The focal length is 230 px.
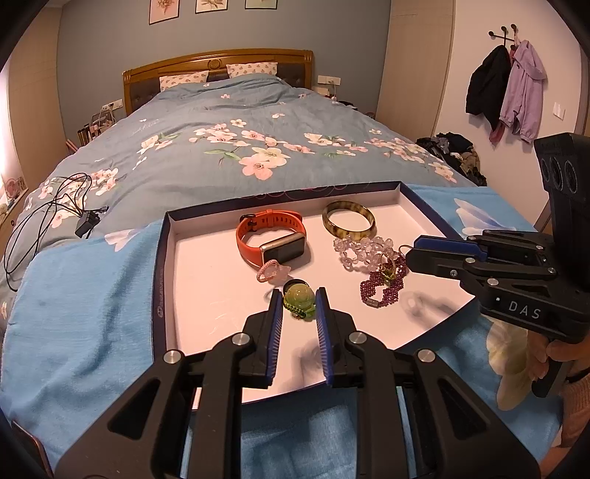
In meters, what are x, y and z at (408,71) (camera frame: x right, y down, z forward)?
(1.089, -1.634, 1.583)

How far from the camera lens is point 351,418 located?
0.363 ft

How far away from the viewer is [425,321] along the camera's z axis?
166 millimetres

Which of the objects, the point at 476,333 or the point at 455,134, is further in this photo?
the point at 455,134

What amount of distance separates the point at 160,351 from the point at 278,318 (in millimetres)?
85

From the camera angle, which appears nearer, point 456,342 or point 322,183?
point 456,342

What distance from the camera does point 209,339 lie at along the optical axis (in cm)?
14.6

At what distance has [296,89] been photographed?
5.111ft

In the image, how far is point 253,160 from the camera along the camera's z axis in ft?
1.540

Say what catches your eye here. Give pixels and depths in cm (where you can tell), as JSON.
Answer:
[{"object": "amber bangle", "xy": [348, 221]}, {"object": "purple bead bracelet", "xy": [383, 286]}, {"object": "clear bead bracelet", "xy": [362, 250]}, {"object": "pink ring", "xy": [269, 271]}, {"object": "green pendant", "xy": [298, 297]}, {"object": "shallow box lid", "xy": [166, 265], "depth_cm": 17.7}]

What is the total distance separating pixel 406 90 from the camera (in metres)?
1.711

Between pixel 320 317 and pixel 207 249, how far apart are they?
15.3 cm

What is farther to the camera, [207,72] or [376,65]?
[376,65]

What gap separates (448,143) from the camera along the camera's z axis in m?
1.282

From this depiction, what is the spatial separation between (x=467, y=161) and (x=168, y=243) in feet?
5.780

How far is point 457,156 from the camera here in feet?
4.022

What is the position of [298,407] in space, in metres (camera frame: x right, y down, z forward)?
(0.001, 0.110, 0.116)

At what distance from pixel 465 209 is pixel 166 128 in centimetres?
90.0
